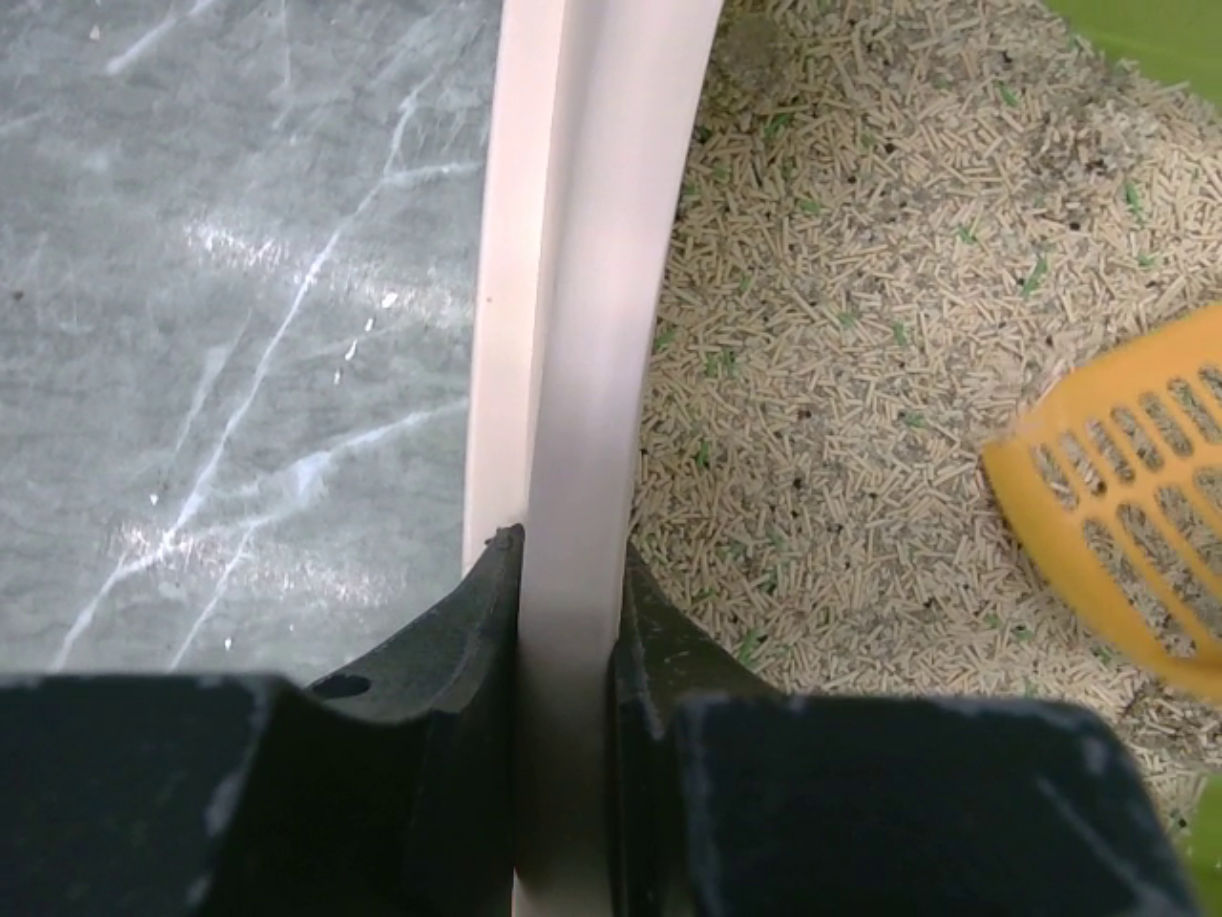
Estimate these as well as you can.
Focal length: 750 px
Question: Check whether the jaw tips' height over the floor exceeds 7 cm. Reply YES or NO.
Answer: YES.

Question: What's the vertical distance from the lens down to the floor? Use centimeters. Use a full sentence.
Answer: The camera is 23.2 cm above the floor.

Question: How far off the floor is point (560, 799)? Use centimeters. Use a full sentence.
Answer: Point (560, 799) is 13.7 cm above the floor.

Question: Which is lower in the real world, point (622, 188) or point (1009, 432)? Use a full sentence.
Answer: Of point (622, 188) and point (1009, 432), point (1009, 432) is lower.

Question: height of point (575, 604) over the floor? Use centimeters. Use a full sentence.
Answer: Relative to the floor, the height of point (575, 604) is 14.2 cm.

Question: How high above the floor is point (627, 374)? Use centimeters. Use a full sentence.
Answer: Measured up from the floor, point (627, 374) is at 14.3 cm.

